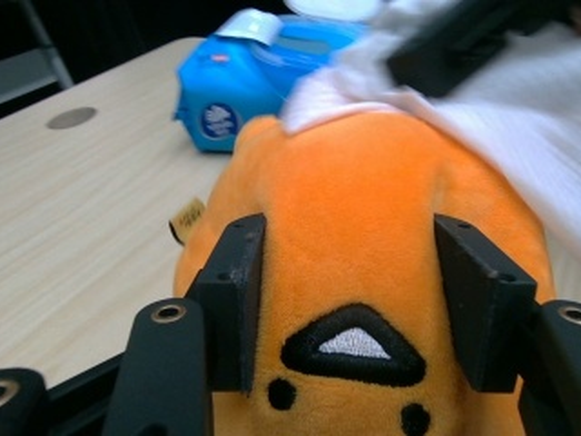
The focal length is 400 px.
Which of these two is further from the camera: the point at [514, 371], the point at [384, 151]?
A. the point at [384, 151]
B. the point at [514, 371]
A
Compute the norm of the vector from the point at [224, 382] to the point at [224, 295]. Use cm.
1.7 centimeters.
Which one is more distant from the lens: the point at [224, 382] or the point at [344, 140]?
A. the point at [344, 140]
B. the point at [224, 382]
A
